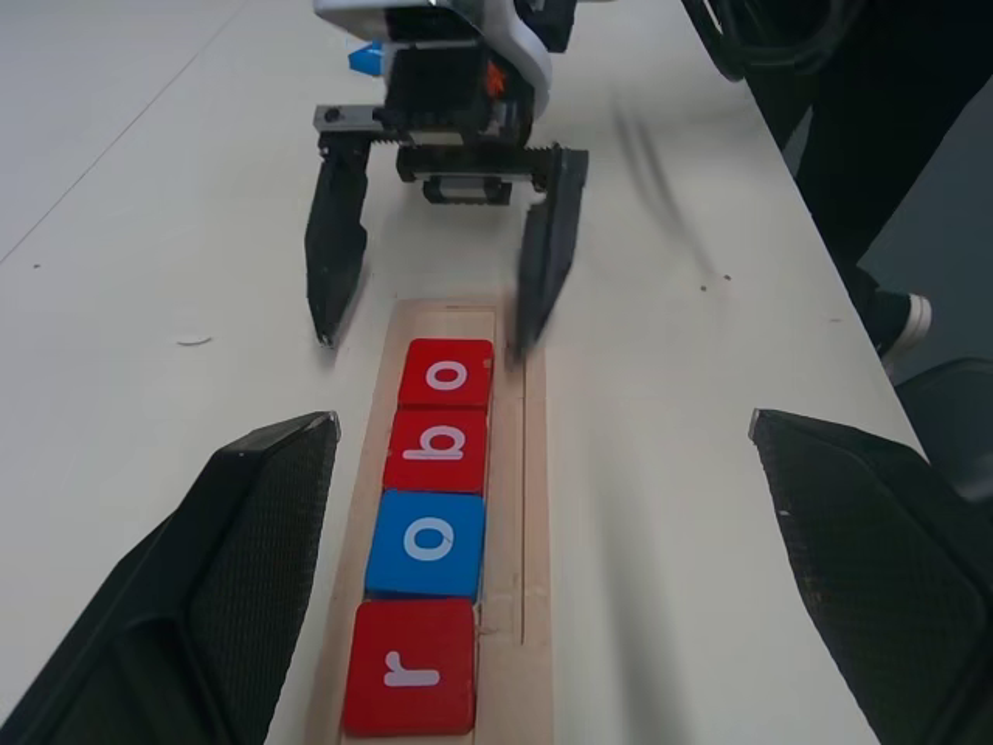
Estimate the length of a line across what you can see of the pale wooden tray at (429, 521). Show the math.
Actual span ~ 6.0 cm
Opposite edges: (349, 521), (548, 521)
Span in pixels = 548 - 349 = 199 px
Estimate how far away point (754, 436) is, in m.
0.104
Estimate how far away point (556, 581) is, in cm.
17.1
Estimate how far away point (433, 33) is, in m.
0.188
